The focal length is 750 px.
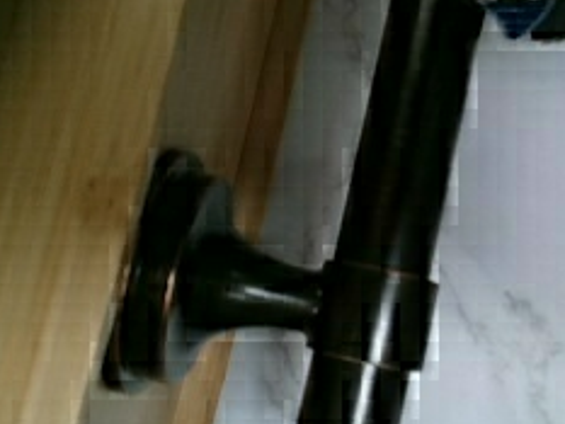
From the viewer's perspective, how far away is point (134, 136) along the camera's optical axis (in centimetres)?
12.3

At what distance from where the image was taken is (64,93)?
0.412 feet

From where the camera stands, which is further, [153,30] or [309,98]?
[309,98]

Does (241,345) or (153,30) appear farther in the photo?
(241,345)

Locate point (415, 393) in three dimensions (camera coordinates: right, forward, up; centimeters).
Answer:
(4.3, 23.8, -5.9)

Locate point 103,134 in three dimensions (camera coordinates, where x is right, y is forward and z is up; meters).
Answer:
(-0.028, 0.124, 0.012)

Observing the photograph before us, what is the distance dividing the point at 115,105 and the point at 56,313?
0.111 feet

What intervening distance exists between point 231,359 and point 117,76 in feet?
0.460

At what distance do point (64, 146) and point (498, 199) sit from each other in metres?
0.161

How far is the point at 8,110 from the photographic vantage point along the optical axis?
126 mm

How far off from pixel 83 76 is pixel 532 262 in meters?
0.166

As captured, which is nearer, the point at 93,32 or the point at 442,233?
the point at 93,32

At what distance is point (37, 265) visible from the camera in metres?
0.123

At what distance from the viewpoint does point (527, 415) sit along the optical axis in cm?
23.2

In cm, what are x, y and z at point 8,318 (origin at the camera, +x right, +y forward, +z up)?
(-4.2, 12.2, -1.6)

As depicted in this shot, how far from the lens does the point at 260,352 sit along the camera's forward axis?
0.245 m

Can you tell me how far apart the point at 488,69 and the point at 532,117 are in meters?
0.023

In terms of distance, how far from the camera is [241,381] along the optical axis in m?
0.245

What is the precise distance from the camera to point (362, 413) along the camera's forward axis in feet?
0.451

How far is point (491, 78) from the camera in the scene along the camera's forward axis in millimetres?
253

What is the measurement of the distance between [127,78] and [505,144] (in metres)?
0.159
